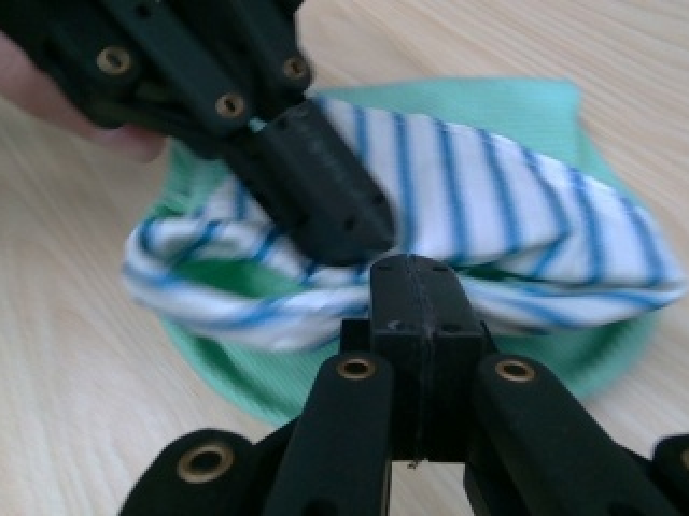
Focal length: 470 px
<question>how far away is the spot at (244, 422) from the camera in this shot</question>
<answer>Its depth is about 5.8in.</answer>
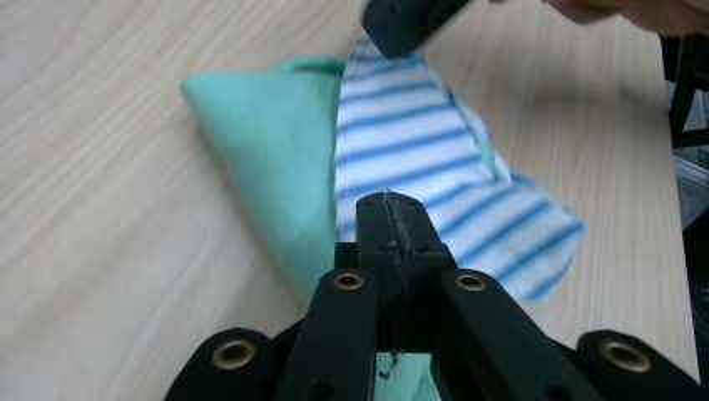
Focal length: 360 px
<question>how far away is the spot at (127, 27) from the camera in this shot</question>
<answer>Its depth is about 8.3in.</answer>
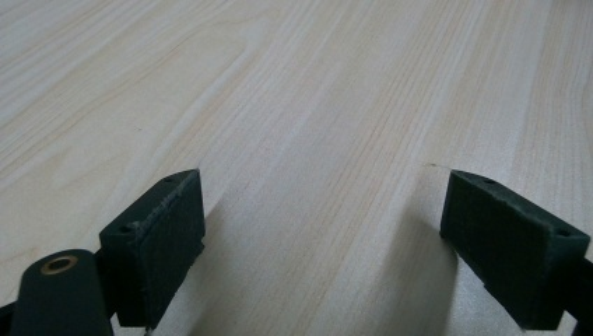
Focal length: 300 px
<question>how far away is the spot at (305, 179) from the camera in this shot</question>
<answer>Its depth is about 4.4in.</answer>
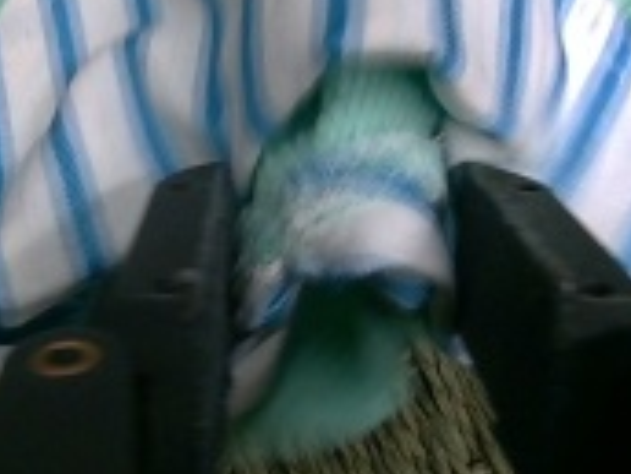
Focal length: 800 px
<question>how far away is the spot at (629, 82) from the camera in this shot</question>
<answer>Its depth is about 4.2in.</answer>
